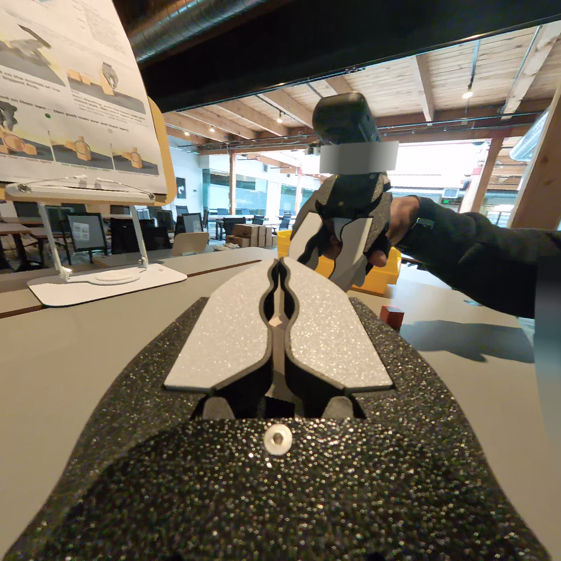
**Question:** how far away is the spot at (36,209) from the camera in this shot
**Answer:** Approximately 179.8 inches.

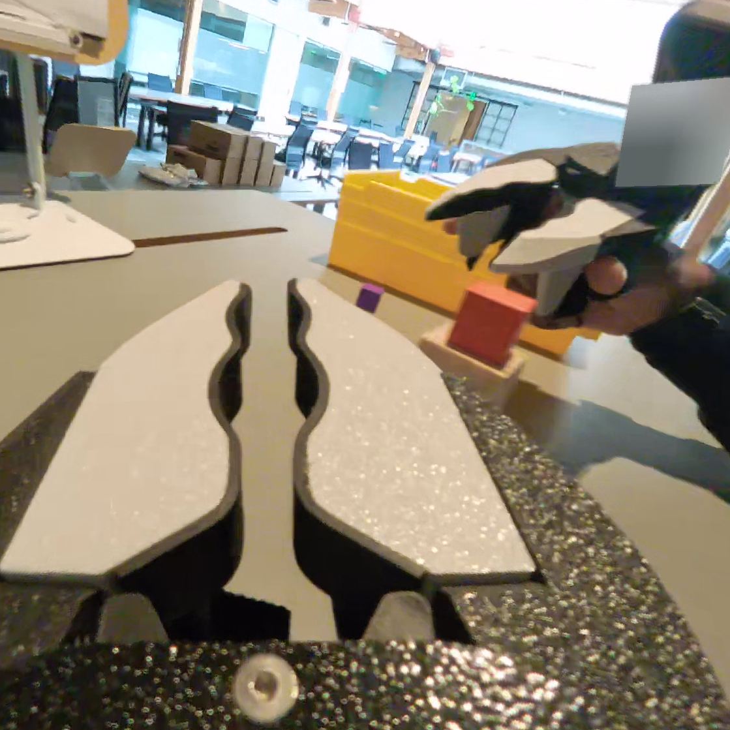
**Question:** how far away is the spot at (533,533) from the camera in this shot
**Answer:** Approximately 3.0 inches.

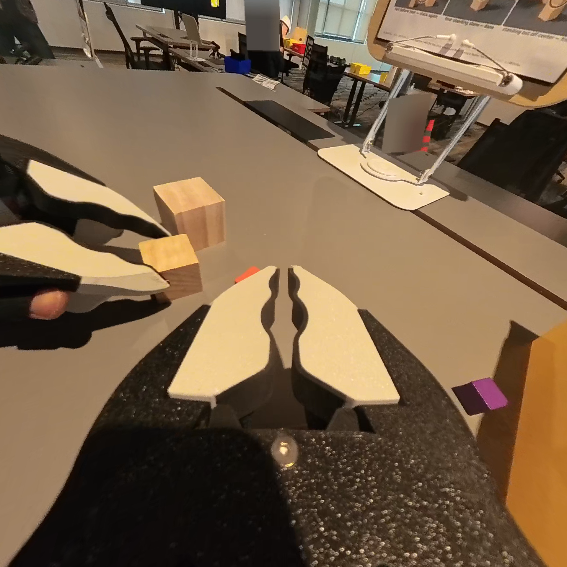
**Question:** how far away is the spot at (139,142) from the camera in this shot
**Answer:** Approximately 15.2 inches.

